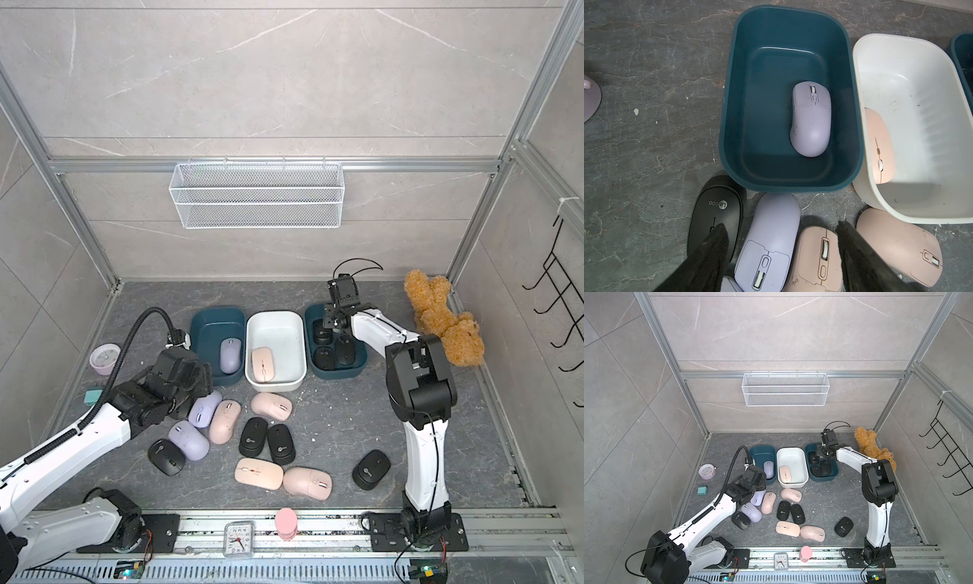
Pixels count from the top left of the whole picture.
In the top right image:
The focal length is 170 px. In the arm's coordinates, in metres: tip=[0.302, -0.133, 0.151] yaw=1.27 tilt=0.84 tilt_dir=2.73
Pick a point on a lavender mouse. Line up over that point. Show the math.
Lavender mouse: pixel (770, 244)
Spot straight below the gripper: (772, 221)
Gap right in the image ≈ -0.003 m
Gap up in the image ≈ -0.021 m
Image right, in the arm's axes = (cos(yaw), sin(yaw)) = (cos(1.27), sin(1.27)) = (0.296, 0.955)
Image up, in the arm's axes = (-sin(yaw), cos(yaw)) = (-0.955, 0.296)
Move = gap right × image right + gap up × image up = -0.003 × (0.296, 0.955) + (-0.021) × (-0.955, 0.296) = (0.019, -0.009) m
Target = tip + move = (0.302, -0.133) + (0.019, -0.009) = (0.321, -0.142) m
Distance to move = √(0.019² + (-0.009)²) = 0.021 m
Already lined up (within 0.02 m)? 0.021 ≥ 0.02, so no
